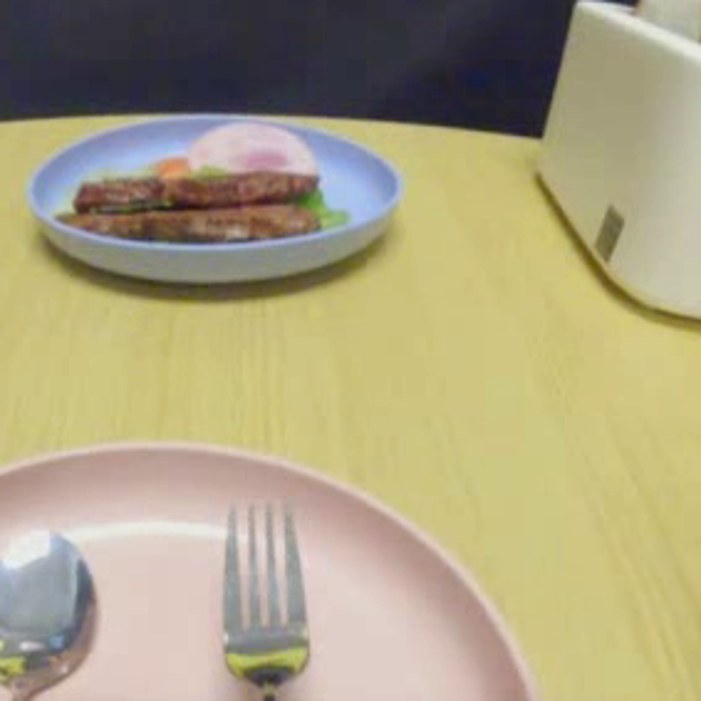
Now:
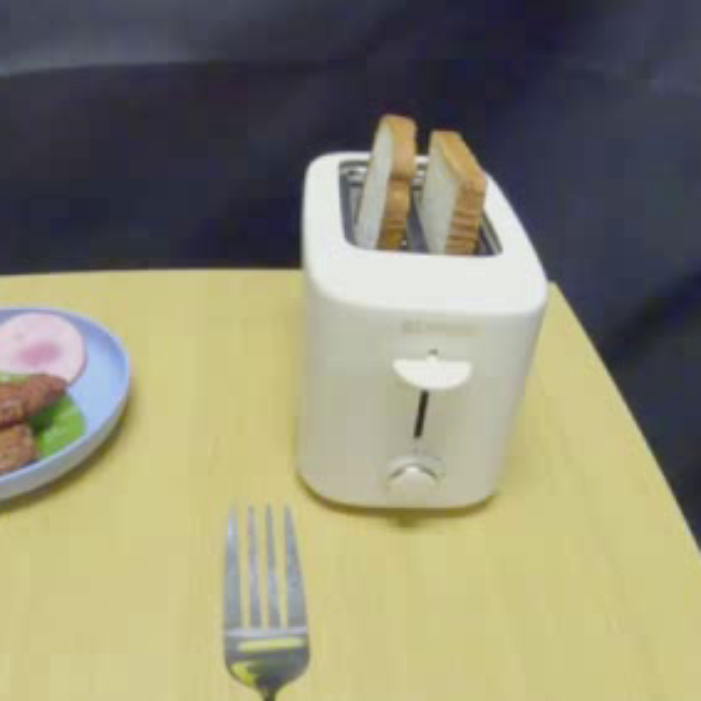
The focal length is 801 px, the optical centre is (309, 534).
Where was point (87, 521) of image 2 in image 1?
[381, 312]
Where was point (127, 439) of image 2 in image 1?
[398, 241]
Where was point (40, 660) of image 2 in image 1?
[385, 448]
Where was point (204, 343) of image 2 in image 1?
[435, 179]
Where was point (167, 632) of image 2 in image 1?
[534, 424]
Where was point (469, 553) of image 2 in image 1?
out of view
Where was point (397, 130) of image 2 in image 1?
out of view
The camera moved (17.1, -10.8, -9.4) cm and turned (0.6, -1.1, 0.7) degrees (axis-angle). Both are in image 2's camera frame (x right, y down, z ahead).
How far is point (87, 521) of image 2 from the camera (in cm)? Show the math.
In image 1: (381, 312)
Lens distortion: too large to triangulate
Depth by eye ≈ 45.9 cm
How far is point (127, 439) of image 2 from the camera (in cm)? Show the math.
In image 1: (398, 241)
Lens distortion: too large to triangulate
Depth by eye ≈ 50.9 cm
